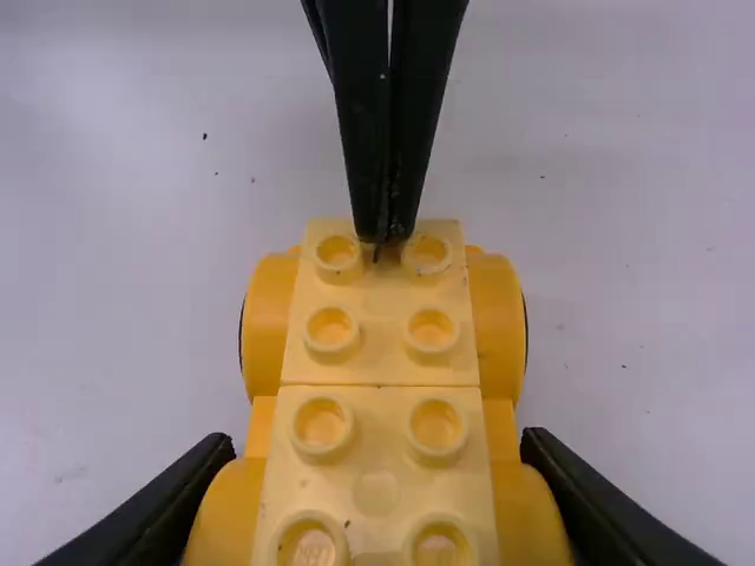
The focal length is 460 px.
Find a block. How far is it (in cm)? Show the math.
Pixel: (379, 471)
Endpoints: (266, 475), (490, 475)
Size in pixels = 490 - 266 = 224 px
Actual size ~ 3.2 cm
Depth = focal length * actual size / size in pixels = 460 * 3.2 / 224 = 6.6 cm
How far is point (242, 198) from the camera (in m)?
0.156
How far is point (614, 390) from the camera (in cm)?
11.2
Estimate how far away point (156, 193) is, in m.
0.159
